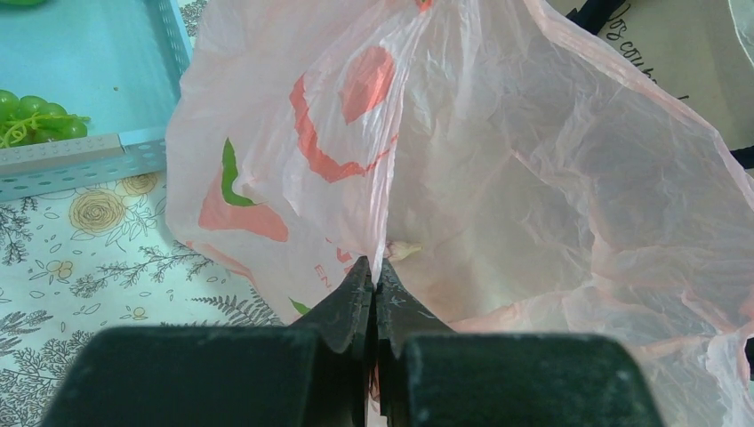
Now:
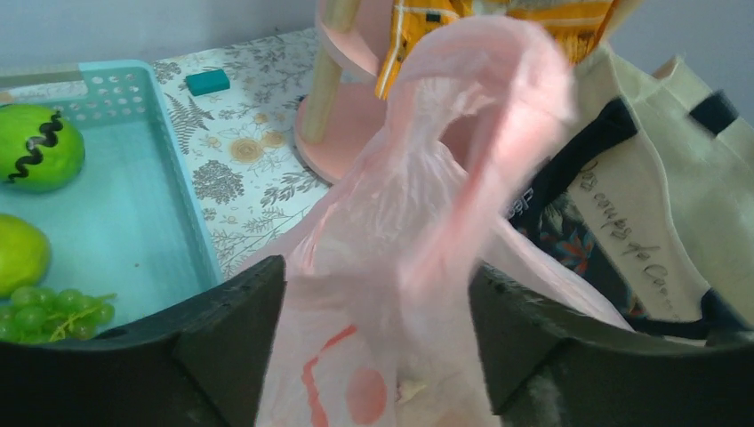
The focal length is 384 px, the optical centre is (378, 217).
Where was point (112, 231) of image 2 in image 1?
[85, 53]
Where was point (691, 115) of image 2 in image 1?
out of view
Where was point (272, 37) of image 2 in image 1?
out of view
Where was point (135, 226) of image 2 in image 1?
[111, 52]
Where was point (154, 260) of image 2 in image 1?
[132, 89]
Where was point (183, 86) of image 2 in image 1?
out of view
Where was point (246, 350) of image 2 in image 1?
on the gripper
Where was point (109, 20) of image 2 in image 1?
out of view
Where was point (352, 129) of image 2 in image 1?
out of view
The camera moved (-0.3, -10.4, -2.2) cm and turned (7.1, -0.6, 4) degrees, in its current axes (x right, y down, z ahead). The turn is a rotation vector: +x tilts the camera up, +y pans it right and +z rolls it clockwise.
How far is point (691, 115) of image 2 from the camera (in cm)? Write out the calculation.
In image 1: out of view, so can't triangulate
Depth by eye ≈ 42.1 cm
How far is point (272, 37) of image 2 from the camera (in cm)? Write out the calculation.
In image 1: out of view, so can't triangulate
Depth by eye ≈ 59.8 cm
